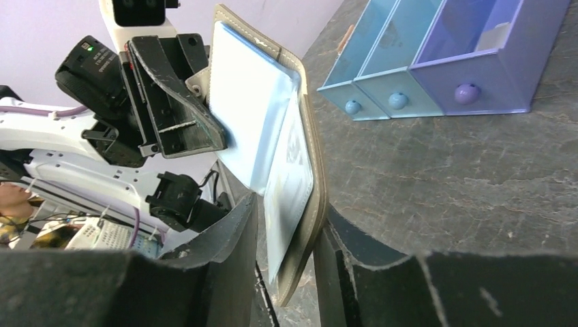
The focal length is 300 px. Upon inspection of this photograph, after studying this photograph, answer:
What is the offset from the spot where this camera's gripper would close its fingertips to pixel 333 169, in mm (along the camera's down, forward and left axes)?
(-9, 262, -66)

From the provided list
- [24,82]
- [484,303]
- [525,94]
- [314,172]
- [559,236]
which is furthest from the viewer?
[24,82]

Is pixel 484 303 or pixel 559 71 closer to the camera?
pixel 484 303

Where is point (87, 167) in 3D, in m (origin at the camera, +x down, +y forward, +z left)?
(0.006, 0.474, 0.325)

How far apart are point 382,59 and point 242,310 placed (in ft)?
1.095

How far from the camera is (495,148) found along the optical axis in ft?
0.826

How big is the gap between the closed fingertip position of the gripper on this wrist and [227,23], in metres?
0.103

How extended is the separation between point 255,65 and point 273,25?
690 millimetres

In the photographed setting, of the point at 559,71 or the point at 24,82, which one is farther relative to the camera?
the point at 24,82

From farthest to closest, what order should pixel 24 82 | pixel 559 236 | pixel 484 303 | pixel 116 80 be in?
pixel 24 82
pixel 116 80
pixel 559 236
pixel 484 303

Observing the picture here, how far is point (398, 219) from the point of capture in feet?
0.951

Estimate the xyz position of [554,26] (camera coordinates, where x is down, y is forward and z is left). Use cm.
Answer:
(-11.9, 25.3, -23.1)

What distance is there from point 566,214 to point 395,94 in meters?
0.178

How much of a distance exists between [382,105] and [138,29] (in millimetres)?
268

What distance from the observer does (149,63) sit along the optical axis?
0.227 m

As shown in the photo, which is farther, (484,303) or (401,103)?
(401,103)

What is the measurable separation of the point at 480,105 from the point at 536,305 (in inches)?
11.40

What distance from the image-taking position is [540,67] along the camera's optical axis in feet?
0.813

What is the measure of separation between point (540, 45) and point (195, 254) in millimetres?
313

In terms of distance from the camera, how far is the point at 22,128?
1.254ft

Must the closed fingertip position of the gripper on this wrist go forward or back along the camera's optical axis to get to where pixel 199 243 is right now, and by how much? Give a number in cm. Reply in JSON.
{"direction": "back", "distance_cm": 6.6}

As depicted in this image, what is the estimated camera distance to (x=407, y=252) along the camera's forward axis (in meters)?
0.265

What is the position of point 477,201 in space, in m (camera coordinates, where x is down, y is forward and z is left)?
(0.031, 0.240, -0.156)

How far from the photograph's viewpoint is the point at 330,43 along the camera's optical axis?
65.9 centimetres

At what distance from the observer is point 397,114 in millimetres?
358

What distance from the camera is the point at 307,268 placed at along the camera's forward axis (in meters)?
0.354

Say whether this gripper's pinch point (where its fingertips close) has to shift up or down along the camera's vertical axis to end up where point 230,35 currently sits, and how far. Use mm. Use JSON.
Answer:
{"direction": "up", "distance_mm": 88}
